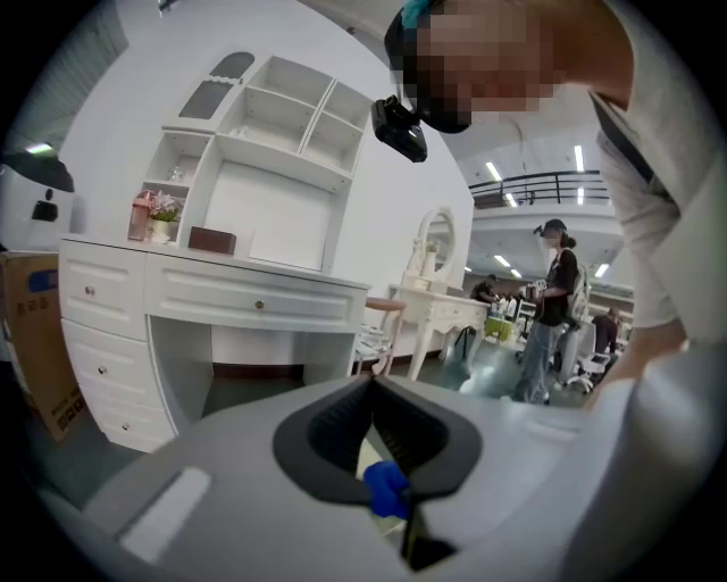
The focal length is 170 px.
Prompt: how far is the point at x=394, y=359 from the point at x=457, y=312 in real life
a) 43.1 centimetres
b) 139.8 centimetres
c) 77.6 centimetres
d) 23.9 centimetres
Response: c

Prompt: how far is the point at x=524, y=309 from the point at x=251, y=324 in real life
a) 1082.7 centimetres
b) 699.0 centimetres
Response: b

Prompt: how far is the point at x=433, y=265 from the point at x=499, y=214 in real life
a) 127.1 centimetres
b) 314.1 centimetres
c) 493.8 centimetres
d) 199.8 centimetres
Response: b

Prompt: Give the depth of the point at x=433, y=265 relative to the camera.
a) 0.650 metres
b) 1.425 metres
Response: b

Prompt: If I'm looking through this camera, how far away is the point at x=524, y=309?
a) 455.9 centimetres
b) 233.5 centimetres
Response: a

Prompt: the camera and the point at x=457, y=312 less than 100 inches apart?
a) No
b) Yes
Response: b

